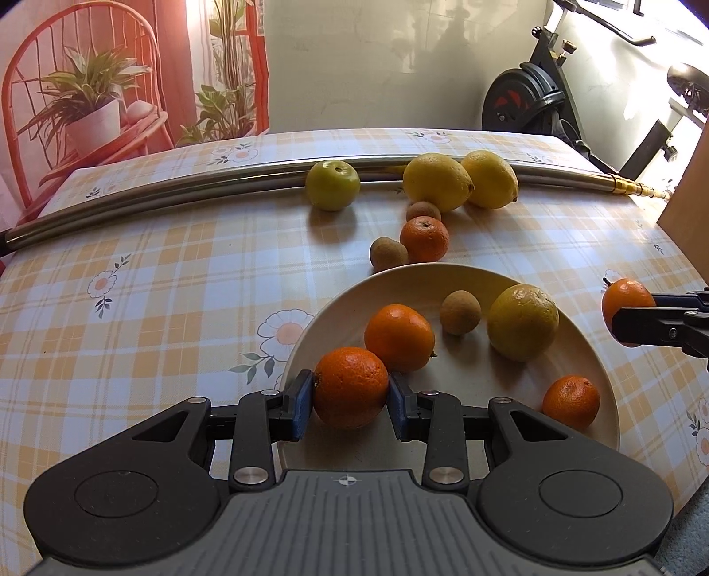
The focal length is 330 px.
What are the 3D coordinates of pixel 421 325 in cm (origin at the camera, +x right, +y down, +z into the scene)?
(3.6, 1.3, 16.2)

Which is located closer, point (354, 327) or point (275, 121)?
point (354, 327)

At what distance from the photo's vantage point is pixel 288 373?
159 mm

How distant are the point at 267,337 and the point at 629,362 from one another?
0.931ft

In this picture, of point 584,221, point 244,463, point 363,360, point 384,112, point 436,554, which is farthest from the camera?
point 384,112

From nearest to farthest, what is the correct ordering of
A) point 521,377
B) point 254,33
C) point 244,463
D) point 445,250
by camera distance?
point 244,463, point 521,377, point 445,250, point 254,33

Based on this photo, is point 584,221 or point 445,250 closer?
point 445,250

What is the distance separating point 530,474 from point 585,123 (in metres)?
1.47

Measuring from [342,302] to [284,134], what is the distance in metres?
0.34

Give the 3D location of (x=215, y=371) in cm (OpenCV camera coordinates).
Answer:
(-8.1, 4.4, 18.8)

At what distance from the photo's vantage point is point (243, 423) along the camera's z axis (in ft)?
0.27

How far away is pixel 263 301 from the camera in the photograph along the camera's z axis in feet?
0.74

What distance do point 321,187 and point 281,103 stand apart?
1159mm

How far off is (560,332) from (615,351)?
3.08 inches

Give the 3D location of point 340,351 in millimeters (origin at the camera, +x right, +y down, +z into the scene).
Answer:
(-4, 22, 144)

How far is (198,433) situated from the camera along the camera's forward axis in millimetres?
77

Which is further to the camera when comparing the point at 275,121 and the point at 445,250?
the point at 275,121

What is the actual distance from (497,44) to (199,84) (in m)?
1.32

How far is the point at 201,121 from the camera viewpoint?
2.559 ft

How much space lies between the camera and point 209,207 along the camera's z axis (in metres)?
0.29

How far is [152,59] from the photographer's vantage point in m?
0.51

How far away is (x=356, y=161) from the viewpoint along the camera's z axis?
30.7 cm

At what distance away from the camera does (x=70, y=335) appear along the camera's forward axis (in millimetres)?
193
